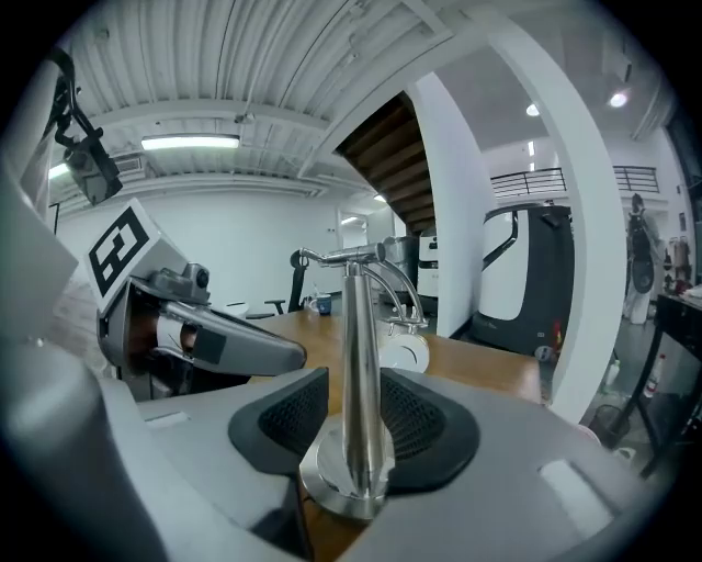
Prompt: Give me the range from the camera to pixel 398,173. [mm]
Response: Close to 2163 mm.

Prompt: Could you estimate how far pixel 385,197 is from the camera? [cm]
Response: Close to 259 cm.

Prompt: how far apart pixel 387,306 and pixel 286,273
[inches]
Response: About 75 in.

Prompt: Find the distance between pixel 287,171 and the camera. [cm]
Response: The camera is 255 cm from pixel 287,171.

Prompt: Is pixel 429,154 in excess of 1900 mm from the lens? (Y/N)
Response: N

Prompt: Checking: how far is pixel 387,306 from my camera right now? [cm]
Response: Maybe 251 cm.

